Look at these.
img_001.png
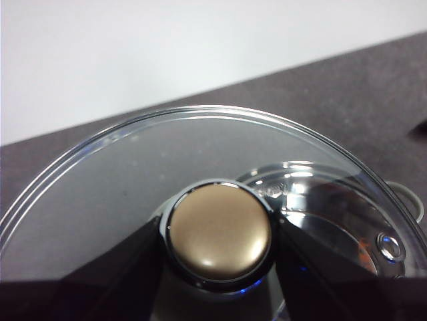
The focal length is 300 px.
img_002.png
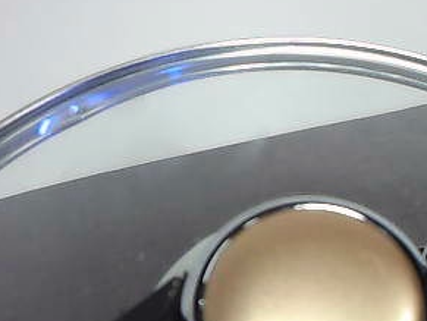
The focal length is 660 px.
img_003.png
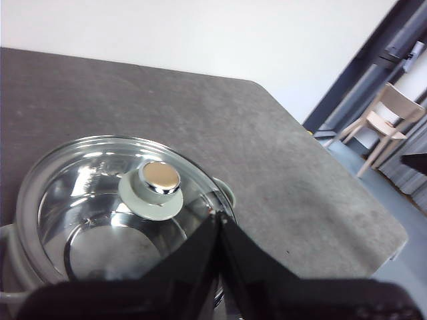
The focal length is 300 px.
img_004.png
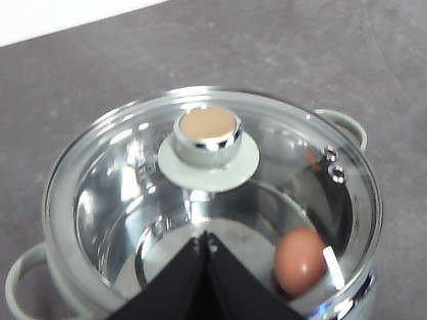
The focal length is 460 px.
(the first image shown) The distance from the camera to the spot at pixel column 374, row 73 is 862 mm.
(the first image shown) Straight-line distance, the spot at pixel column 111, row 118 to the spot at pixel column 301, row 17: 561 mm.
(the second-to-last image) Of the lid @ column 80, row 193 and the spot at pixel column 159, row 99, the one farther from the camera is the spot at pixel column 159, row 99.
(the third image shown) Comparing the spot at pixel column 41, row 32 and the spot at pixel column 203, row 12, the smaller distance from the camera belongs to the spot at pixel column 41, row 32.
